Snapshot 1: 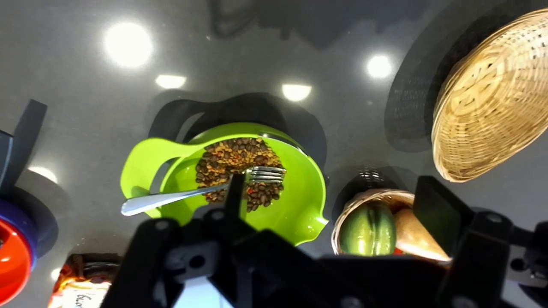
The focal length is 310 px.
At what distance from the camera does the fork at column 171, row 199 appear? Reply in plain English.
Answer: Roughly 338mm from the viewpoint.
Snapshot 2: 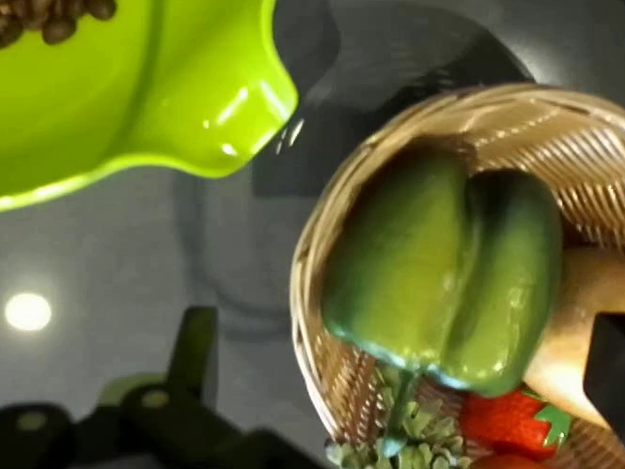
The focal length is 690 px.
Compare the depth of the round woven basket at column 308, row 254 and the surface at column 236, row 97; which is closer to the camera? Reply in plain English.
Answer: The surface at column 236, row 97.
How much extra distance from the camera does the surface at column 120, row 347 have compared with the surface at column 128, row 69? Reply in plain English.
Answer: Just about 97mm.
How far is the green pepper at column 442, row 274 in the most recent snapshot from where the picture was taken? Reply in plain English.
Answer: The camera is 228mm from the green pepper at column 442, row 274 in the most recent snapshot.
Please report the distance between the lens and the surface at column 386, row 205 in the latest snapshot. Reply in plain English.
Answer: It's 240mm away.
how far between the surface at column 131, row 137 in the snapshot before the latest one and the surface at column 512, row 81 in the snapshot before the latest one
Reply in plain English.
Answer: They're about 517mm apart.
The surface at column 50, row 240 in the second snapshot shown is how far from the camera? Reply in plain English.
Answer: Estimated at 282mm.
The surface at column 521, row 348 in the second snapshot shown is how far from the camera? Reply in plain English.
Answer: Estimated at 230mm.
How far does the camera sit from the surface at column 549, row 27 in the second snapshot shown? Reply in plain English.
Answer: The camera is 278mm from the surface at column 549, row 27 in the second snapshot shown.
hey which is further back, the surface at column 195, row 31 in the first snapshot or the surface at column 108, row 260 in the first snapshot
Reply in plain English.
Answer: The surface at column 108, row 260 in the first snapshot is deeper.
